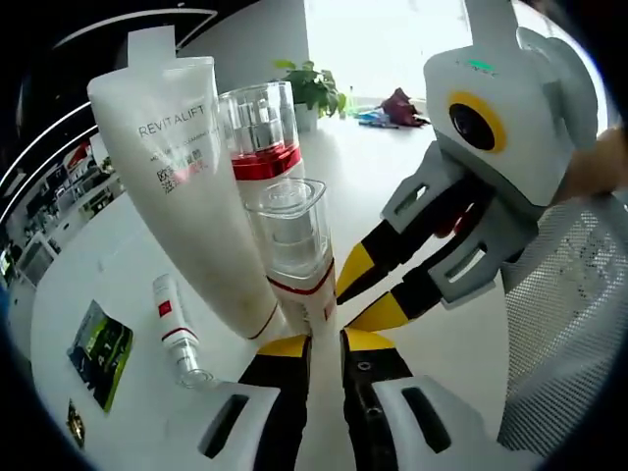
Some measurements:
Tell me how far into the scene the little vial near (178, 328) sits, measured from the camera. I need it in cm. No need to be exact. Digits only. 13
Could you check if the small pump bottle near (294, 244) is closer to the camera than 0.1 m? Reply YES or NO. YES
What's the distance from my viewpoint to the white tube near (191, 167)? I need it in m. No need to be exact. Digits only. 0.07
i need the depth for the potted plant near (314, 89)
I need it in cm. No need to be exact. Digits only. 69
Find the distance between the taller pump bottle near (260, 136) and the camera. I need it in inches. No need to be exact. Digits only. 4
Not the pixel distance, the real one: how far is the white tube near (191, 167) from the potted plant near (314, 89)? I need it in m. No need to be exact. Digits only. 0.84
